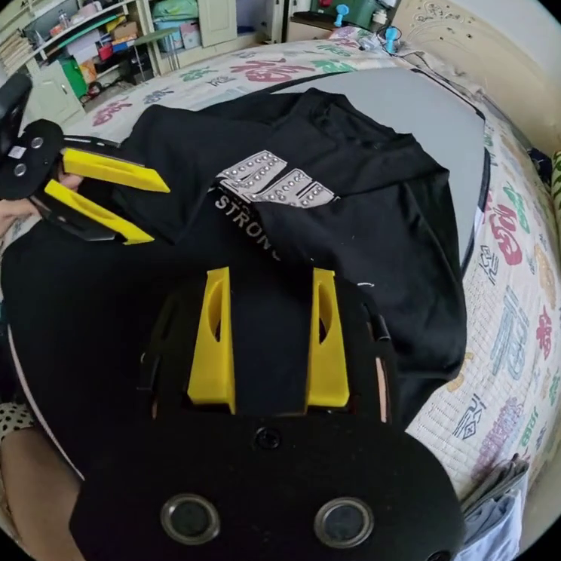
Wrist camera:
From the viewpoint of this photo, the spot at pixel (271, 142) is 44 cm away.
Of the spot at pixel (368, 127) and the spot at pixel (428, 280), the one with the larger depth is the spot at pixel (368, 127).
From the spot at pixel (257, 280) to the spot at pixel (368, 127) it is 57 cm.
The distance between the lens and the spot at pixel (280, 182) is 41 cm.
